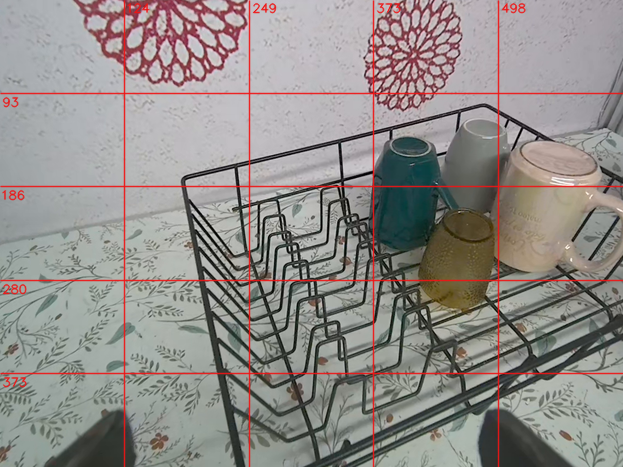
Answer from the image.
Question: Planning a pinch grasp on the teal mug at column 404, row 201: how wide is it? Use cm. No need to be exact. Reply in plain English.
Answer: The true width of the teal mug at column 404, row 201 is 9 cm.

